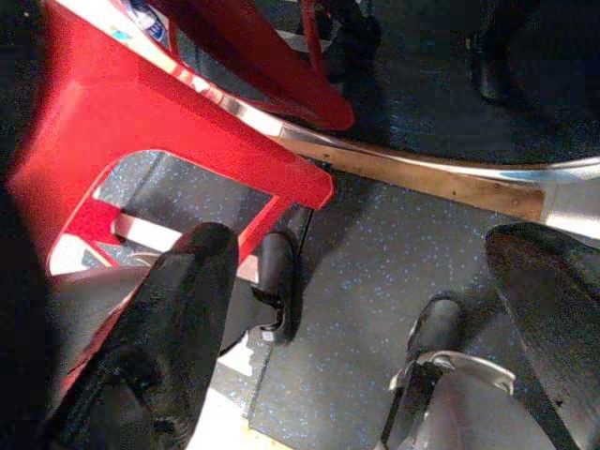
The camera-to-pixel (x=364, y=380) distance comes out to 0.638 meters.
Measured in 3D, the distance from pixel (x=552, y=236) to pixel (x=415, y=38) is 0.576 meters.
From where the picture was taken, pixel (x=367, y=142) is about 0.622 meters away.
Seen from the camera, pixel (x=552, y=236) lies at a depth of 0.080 meters.
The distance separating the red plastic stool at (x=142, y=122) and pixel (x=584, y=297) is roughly 0.317 meters.
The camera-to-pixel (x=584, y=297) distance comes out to 0.067 meters.
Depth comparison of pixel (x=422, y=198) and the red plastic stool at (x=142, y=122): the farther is pixel (x=422, y=198).
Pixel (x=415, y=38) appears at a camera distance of 0.571 meters.
